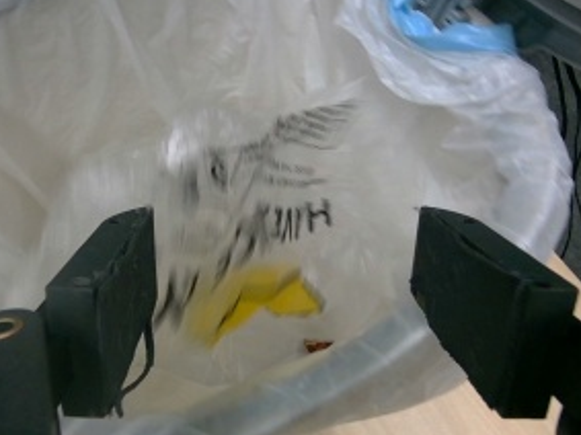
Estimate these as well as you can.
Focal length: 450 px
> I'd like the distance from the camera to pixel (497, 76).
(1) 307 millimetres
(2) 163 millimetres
2
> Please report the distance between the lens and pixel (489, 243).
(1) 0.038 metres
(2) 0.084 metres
2
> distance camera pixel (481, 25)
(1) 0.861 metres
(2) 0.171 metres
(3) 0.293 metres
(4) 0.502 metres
2
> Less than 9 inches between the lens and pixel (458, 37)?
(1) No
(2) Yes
2
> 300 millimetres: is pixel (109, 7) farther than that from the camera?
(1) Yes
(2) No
2
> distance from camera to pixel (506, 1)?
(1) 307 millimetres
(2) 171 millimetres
2
